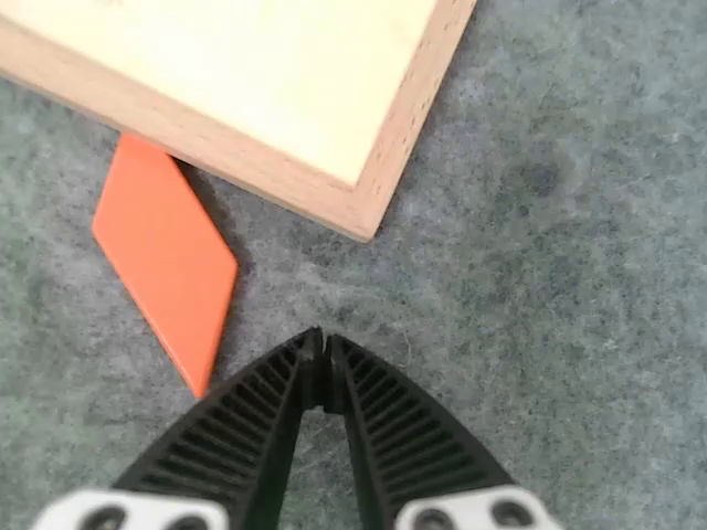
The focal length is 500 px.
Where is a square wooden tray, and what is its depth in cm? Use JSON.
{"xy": [222, 149], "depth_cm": 13.3}
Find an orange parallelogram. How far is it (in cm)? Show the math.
Location: (166, 260)
Edges: (126, 287), (217, 230)
Span in the image = √((217 - 126)² + (287 - 230)²) = 107 px
True span ≈ 2.6 cm
Distance from the camera = focal length · true span / span in the image = 500 · 2.6 / 107 = 12.1 cm
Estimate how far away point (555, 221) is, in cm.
15.1
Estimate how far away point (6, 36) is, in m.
0.125
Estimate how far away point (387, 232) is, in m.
0.142
